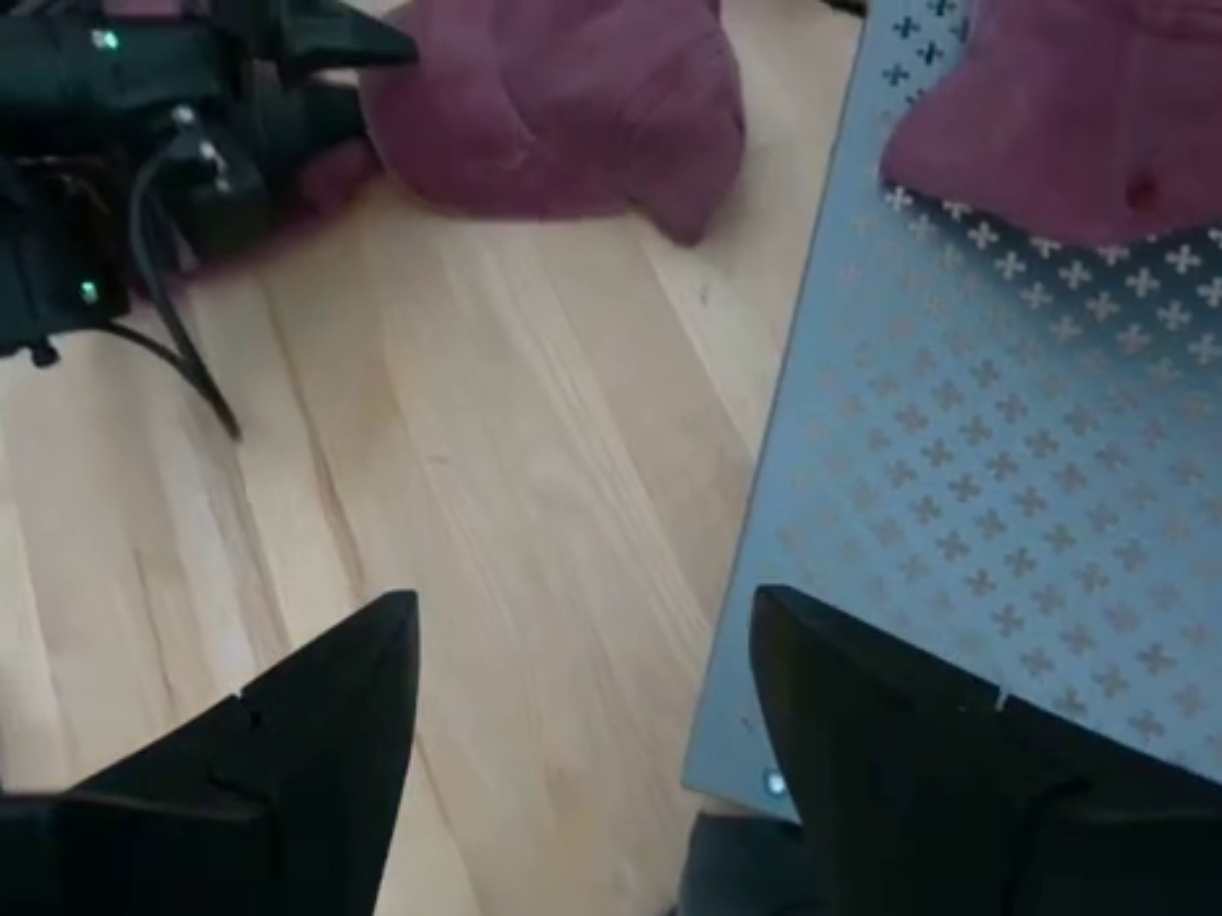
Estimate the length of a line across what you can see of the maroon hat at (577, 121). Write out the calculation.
Real span: about 18.1 cm
Edge pixels: (370, 121), (741, 121)
Apparent span = 741 - 370 = 371 px
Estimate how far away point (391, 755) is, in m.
0.089
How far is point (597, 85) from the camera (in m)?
0.367
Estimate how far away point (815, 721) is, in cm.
8.9
